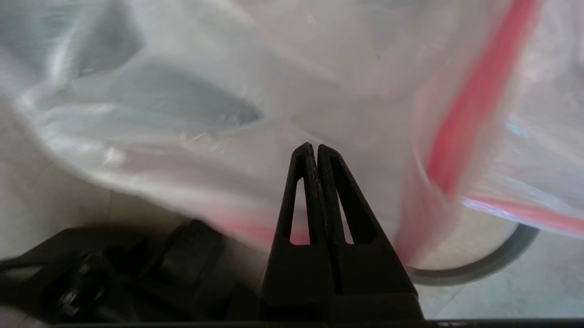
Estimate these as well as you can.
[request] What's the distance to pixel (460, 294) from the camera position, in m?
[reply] roughly 0.472 m
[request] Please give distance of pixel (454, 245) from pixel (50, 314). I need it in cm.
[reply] roughly 50.3 cm
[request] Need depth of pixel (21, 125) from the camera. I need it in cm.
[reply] roughly 47.6 cm
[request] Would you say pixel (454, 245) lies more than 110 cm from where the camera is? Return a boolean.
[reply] false
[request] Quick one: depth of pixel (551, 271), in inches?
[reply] roughly 16.6 in
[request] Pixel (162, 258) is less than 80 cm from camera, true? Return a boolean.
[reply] true
